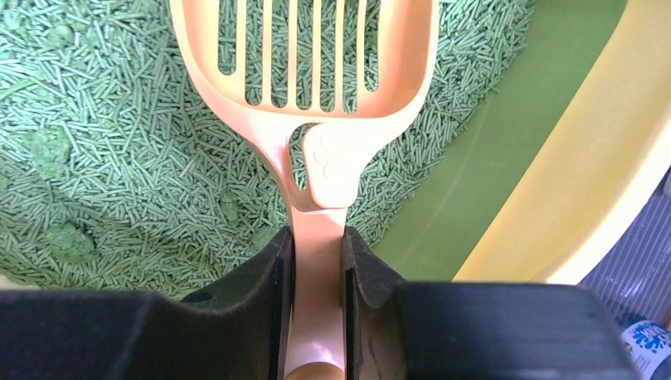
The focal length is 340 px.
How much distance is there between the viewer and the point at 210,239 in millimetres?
205

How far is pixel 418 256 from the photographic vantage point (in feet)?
0.673

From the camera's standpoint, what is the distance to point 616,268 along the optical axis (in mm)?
332

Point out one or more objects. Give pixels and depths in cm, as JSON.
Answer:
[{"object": "orange scoop", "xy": [328, 162], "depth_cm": 11.4}]

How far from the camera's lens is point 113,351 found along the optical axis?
0.031m

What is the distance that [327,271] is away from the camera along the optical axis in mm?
125

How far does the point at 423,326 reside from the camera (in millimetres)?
33

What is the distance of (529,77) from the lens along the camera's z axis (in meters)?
0.191

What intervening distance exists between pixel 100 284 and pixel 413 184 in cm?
20.0

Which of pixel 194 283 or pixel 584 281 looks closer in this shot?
pixel 194 283

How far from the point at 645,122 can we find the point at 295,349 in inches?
5.61

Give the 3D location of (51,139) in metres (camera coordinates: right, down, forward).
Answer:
(-0.135, -0.025, 0.161)

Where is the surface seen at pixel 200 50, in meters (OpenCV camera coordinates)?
(-0.048, -0.050, 0.120)

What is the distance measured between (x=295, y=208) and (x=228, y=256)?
0.356 feet

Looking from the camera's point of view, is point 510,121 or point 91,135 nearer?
point 91,135

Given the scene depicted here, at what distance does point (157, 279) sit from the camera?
205 mm

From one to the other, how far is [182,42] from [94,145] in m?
0.097

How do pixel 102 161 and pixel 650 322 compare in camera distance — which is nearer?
pixel 102 161
